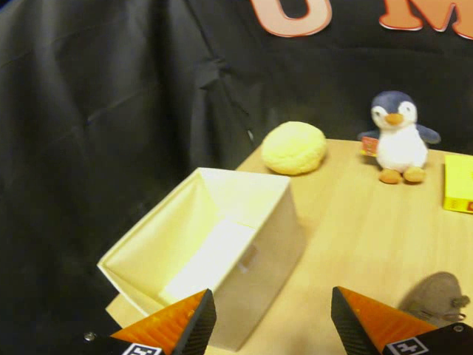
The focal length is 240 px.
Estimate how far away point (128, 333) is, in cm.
7.9
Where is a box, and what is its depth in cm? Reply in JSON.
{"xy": [216, 241], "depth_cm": 46.3}
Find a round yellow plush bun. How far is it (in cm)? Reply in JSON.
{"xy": [295, 141], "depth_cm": 55.9}
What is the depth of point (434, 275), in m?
0.30
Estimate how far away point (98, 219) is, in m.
0.60
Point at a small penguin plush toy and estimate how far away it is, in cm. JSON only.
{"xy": [403, 135], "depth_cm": 45.6}
